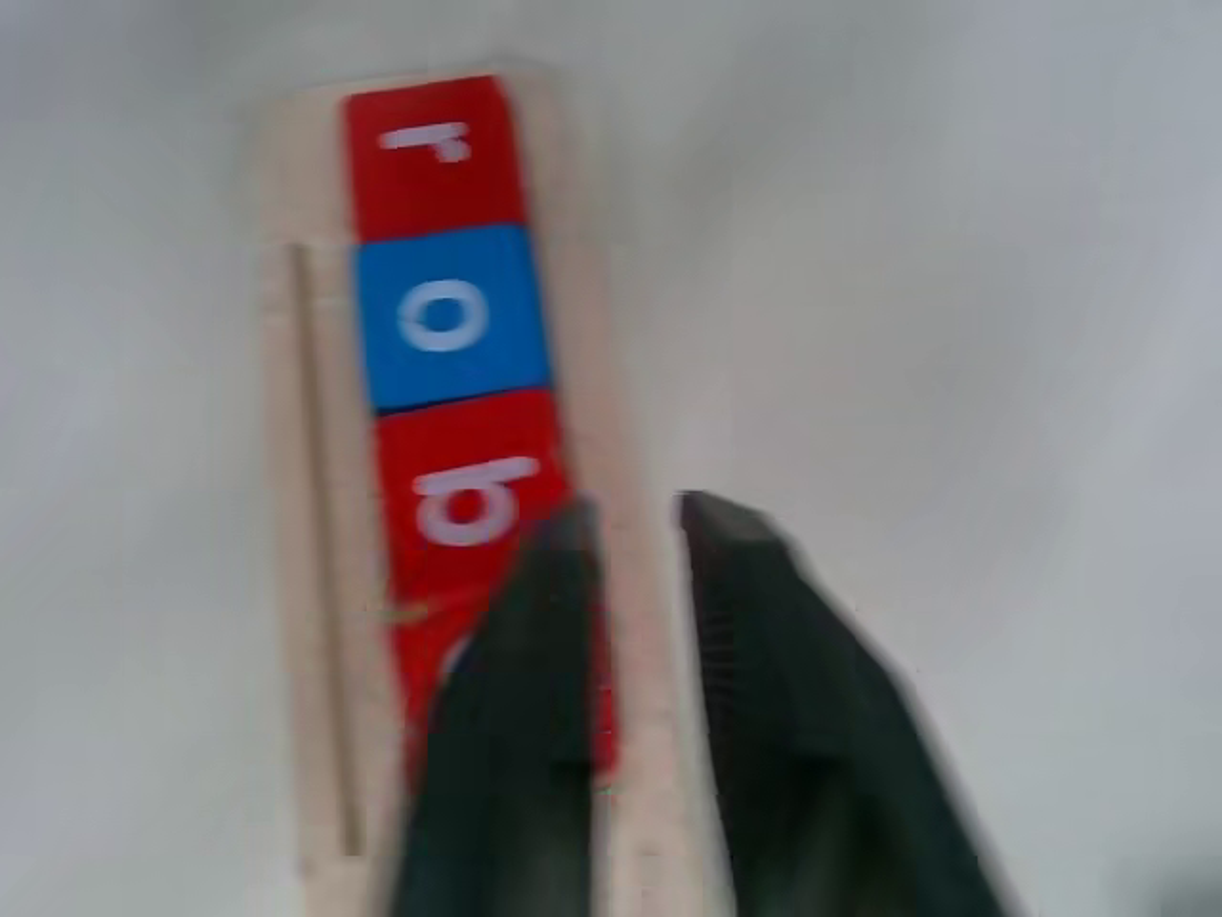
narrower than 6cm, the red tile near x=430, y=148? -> yes
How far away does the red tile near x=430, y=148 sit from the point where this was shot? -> 13cm
